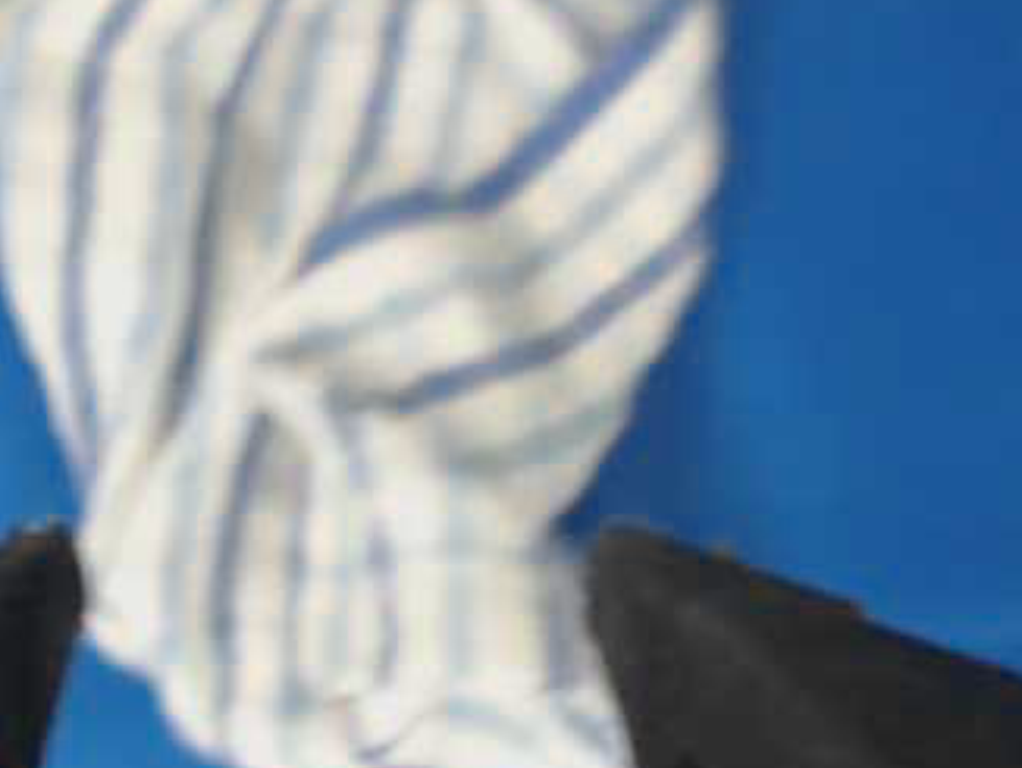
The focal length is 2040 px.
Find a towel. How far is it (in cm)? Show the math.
Location: (324, 7)
Edges: (1, 275), (700, 275)
Size in pixels = 700 - 1 = 699 px
Actual size ≈ 11.3 cm
Depth = focal length * actual size / size in pixels = 2040 * 11.3 / 699 = 33.0 cm
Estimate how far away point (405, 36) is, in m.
0.339
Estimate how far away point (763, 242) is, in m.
0.348
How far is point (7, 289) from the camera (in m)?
0.334
